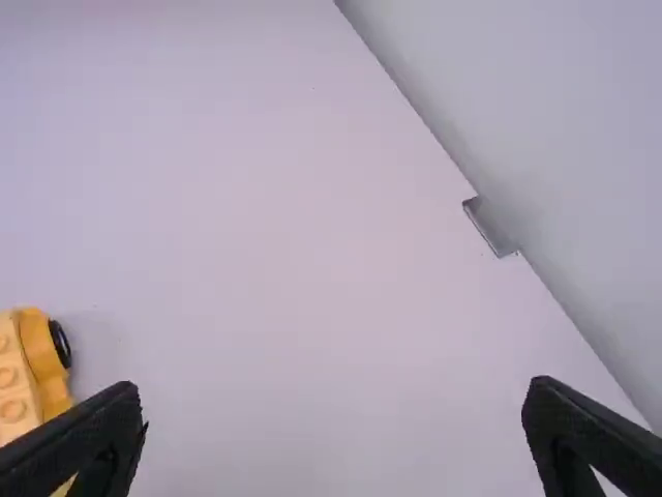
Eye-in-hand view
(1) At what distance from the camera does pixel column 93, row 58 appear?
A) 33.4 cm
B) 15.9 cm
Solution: A
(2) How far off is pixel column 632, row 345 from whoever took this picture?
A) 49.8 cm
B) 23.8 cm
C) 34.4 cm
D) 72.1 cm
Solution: C
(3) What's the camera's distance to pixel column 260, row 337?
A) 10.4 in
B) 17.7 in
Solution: A
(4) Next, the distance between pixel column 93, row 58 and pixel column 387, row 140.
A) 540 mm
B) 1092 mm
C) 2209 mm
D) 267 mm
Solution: D
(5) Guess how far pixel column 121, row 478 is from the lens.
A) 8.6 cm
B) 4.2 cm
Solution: A
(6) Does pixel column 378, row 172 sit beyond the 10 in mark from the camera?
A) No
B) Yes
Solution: B
